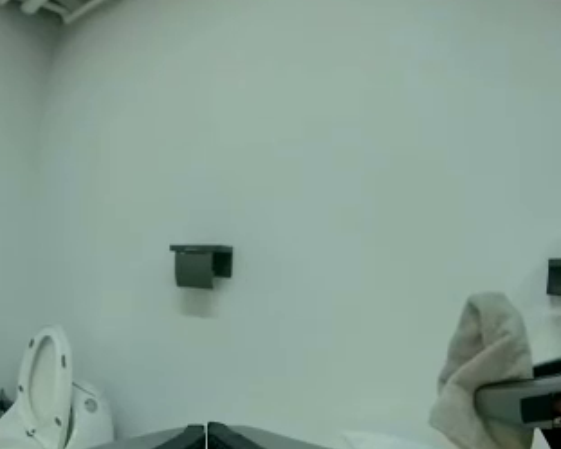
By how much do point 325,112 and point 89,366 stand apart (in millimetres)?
1354

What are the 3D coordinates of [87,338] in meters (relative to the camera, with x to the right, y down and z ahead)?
(-0.819, 0.473, 0.902)

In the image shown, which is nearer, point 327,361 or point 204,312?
point 327,361

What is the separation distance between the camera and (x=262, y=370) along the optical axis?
77.7cm

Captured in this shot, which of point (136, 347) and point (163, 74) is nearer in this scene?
point (136, 347)

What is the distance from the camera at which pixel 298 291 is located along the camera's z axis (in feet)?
2.639

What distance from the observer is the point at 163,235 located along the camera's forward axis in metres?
0.907

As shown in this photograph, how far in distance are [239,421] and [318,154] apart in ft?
2.919

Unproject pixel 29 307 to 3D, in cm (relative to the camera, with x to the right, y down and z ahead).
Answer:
(-126.3, 37.4, 96.0)

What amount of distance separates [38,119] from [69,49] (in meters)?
0.464

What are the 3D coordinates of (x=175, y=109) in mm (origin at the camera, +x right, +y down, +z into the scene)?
(-366, -451, 975)

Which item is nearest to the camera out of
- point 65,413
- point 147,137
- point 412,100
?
point 65,413

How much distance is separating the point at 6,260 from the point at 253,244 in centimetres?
121.7

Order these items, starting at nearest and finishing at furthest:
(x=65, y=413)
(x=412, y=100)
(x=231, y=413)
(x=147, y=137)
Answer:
(x=65, y=413) → (x=231, y=413) → (x=412, y=100) → (x=147, y=137)

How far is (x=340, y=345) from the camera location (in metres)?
0.760

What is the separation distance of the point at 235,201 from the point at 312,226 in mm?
254

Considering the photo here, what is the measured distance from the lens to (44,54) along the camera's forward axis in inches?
46.56

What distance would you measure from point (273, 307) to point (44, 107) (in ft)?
5.411

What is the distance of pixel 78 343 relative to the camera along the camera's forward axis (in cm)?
90.7

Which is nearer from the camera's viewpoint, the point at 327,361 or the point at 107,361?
the point at 327,361

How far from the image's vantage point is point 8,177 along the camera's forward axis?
0.951 meters

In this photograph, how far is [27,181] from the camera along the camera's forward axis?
105.8cm

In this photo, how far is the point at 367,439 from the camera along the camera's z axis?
50.5cm
